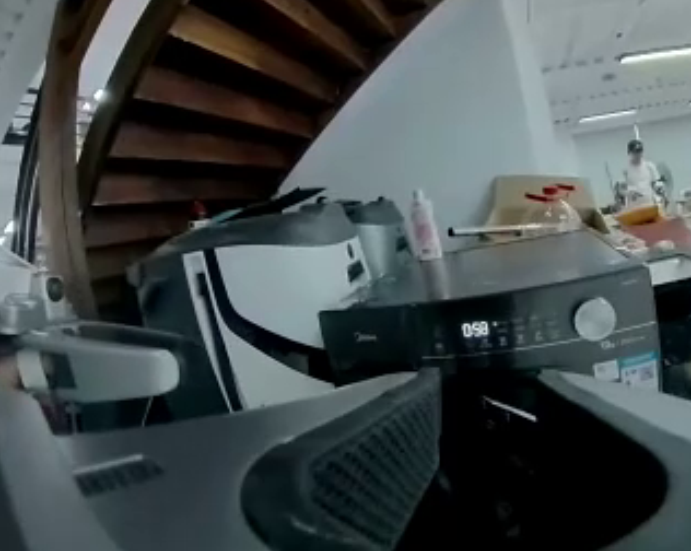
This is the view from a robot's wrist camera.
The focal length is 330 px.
What distance separates the dial at (595,322) from pixel (388,344)? Answer: 0.34 m.
How far back from the lens is the dial at (595,322)? Answer: 0.39 m.
3.4 m: is pixel (473,49) farther than that from the camera? (Y/N) Answer: N.
Pixel (289,55) is how far from pixel (217,42)? Answer: 0.48 m.
How far is pixel (388,344) from me, looking through this camera? Answer: 0.59 m.
From the camera, how far is pixel (289,55)? Answer: 1.57 m.
